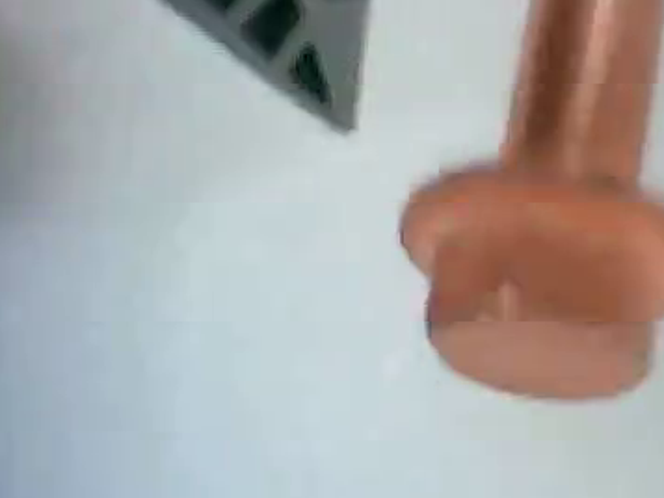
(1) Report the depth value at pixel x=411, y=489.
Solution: 16.0 centimeters
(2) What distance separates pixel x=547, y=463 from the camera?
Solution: 15.7 centimeters
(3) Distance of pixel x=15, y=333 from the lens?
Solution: 15.7 centimeters
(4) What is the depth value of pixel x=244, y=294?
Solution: 15.1 centimeters
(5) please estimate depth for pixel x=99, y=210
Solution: 14.8 centimeters
